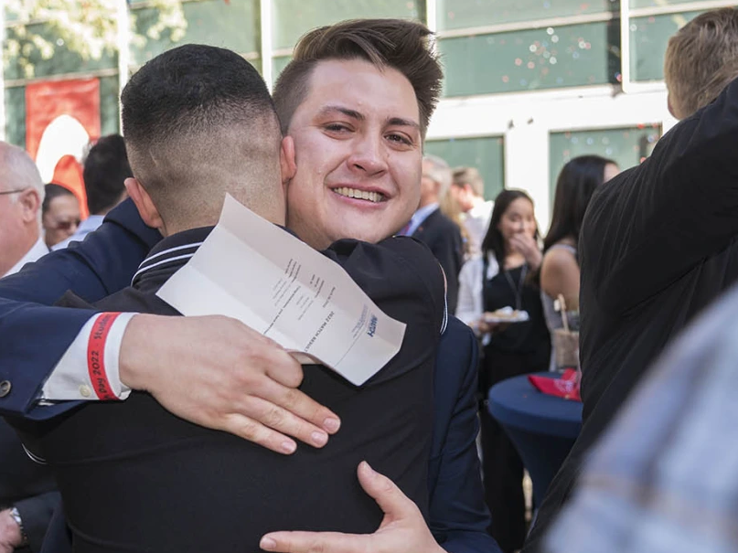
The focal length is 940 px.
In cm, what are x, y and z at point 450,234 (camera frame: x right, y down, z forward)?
(49, -25, 567)

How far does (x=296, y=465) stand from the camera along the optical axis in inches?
50.4

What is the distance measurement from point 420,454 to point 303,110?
940 millimetres

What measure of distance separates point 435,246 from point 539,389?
189 centimetres

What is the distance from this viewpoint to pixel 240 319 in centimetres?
130

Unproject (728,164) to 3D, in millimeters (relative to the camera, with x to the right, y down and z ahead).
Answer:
(553, -172, 1477)

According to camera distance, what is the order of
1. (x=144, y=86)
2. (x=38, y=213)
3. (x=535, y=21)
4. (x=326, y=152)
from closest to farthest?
1. (x=144, y=86)
2. (x=326, y=152)
3. (x=38, y=213)
4. (x=535, y=21)

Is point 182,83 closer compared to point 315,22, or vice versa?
point 182,83

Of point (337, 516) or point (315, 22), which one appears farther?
point (315, 22)

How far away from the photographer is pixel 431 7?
12.0 meters

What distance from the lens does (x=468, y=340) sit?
5.88 feet

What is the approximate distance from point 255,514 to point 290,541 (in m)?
0.06

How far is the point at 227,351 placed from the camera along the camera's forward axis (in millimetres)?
1242

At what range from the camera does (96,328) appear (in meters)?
1.30

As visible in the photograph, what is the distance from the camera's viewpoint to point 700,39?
209 centimetres

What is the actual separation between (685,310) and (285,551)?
0.88 m

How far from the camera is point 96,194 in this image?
4067mm

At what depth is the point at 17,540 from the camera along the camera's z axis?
218 centimetres

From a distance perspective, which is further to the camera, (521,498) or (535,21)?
(535,21)

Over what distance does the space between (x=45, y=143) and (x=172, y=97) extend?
1346cm

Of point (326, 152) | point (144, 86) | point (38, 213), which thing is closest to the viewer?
point (144, 86)

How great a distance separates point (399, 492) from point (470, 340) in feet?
1.65

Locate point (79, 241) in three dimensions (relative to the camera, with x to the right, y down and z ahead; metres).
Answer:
(-0.61, -0.07, 1.96)
